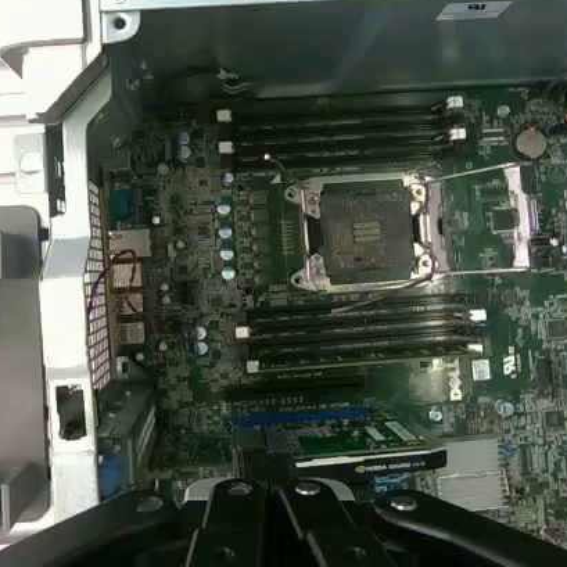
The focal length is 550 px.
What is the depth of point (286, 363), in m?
0.351
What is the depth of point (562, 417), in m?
0.355
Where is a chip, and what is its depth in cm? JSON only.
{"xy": [365, 216], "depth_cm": 35.7}
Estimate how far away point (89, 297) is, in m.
0.210
